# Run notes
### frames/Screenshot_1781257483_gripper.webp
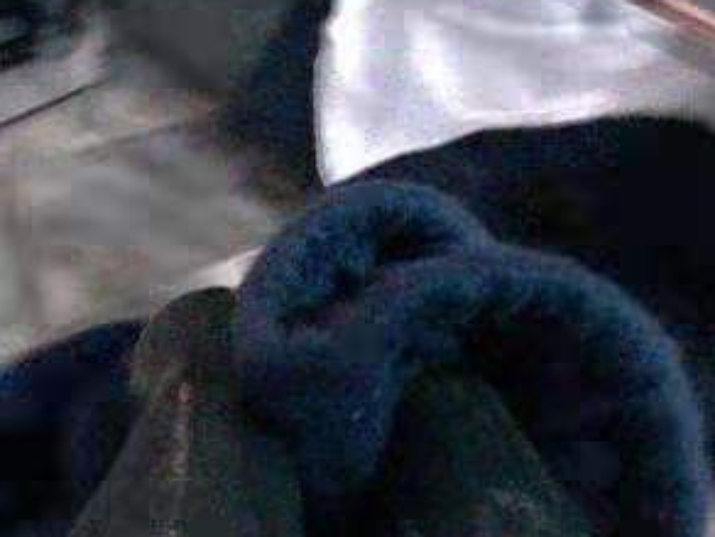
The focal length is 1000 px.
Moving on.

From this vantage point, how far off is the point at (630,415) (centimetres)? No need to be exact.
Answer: 8
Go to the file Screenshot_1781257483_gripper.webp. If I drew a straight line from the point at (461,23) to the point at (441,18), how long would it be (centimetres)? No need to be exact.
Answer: 1
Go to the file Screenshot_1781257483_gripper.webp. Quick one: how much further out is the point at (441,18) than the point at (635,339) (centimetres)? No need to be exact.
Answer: 37
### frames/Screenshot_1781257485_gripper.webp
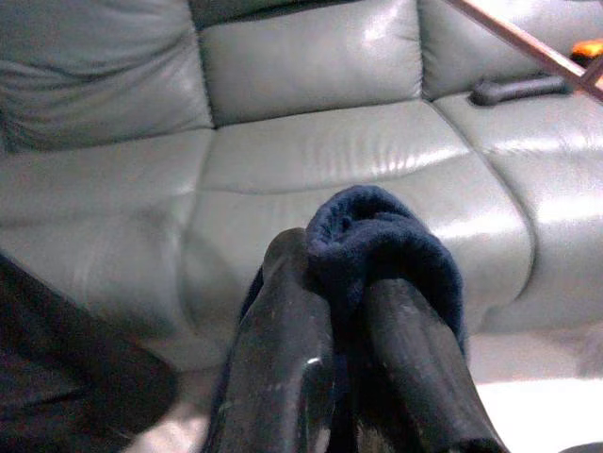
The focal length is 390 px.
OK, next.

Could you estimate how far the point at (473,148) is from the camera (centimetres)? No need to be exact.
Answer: 75
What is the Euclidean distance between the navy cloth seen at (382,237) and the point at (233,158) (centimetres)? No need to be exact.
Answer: 75
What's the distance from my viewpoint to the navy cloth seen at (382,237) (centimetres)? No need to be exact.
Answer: 7
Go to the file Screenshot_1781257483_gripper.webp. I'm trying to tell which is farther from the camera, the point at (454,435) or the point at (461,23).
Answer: point at (461,23)
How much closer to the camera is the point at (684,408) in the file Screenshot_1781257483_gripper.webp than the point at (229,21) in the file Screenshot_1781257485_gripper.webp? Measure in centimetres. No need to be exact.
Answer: 80
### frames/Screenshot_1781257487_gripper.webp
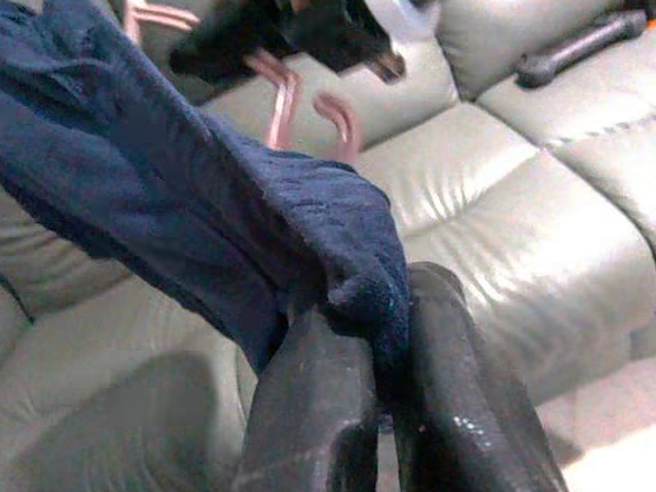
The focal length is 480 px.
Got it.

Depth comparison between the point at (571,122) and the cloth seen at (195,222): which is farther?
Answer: point at (571,122)
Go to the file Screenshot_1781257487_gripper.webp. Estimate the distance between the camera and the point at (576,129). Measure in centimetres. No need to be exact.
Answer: 73
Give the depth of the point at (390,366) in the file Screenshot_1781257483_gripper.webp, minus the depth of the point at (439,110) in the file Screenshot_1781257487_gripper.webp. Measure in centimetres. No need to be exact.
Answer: -88
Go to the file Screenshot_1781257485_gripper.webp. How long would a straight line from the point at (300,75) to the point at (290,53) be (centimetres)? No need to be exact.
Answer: 5
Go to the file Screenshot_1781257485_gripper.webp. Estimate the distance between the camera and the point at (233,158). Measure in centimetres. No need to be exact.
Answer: 78
